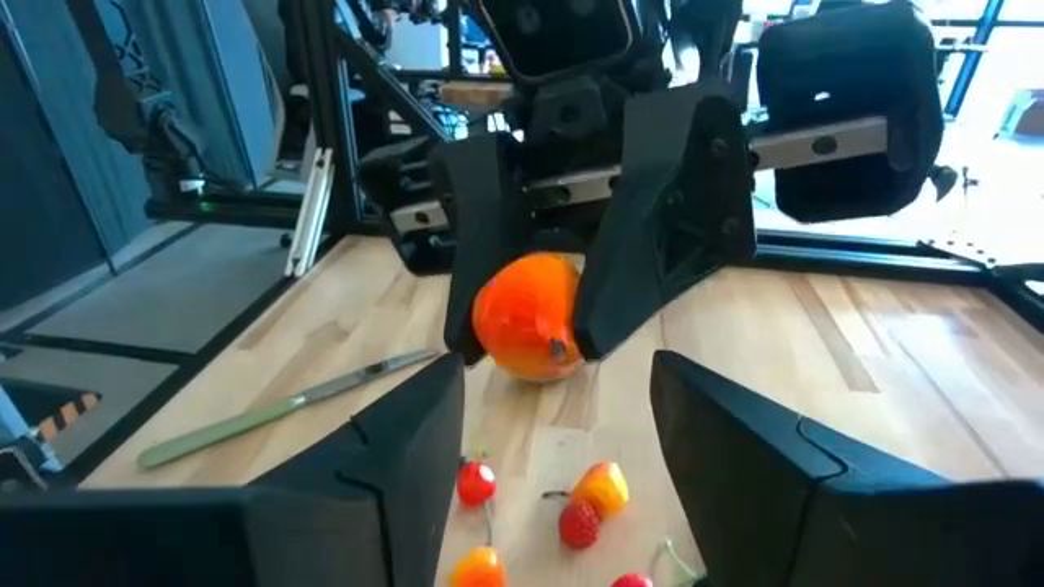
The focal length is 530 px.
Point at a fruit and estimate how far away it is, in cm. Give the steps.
Location: (526, 315)
Endpoints: (524, 257), (528, 379)
Apparent size = √((528 − 524)² + (379 − 257)²) = 122 px
Physical size ≈ 2.8 cm
Depth = focal length × physical size / apparent size = 530 × 2.8 / 122 = 12.2 cm
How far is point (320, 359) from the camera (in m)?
0.441
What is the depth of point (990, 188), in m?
2.873
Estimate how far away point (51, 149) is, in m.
2.007
